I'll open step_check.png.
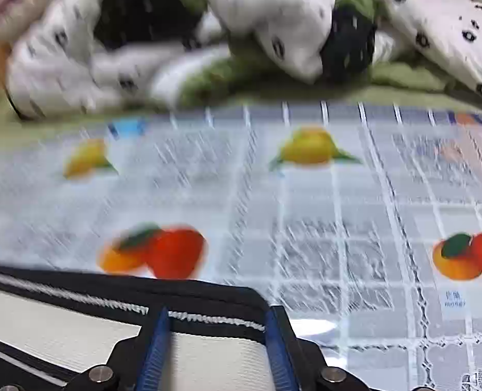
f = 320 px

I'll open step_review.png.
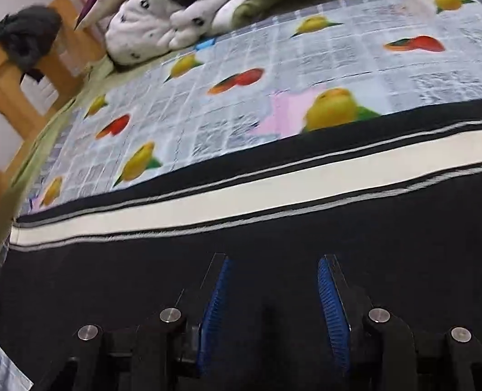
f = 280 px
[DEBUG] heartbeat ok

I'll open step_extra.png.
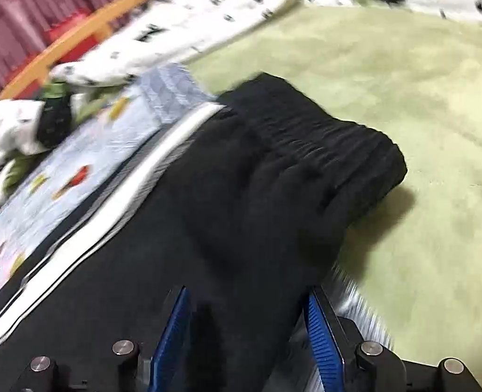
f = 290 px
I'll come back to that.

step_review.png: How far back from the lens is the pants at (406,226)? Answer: 0.146 meters.
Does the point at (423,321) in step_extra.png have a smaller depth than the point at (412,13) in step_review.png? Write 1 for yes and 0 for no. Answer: 1
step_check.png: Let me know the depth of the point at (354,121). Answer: 0.318 meters.
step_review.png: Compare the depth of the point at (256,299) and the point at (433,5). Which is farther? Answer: The point at (433,5).
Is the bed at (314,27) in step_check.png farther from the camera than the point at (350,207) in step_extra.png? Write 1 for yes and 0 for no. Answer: 1
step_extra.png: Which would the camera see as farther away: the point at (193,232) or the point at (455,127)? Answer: The point at (455,127).
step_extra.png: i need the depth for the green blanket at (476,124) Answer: 0.177 meters.
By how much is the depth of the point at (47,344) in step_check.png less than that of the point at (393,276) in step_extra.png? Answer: 0.027 meters.
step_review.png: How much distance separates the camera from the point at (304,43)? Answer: 0.357 meters.
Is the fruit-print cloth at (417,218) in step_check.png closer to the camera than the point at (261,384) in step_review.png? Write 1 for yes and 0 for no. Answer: 0
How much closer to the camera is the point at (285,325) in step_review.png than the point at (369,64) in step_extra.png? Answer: 0.150 meters.
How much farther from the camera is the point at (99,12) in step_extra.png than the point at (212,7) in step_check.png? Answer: 0.468 meters.
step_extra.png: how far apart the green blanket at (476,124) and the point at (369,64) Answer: 0.163 meters.
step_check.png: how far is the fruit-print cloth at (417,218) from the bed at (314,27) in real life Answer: 0.224 meters.
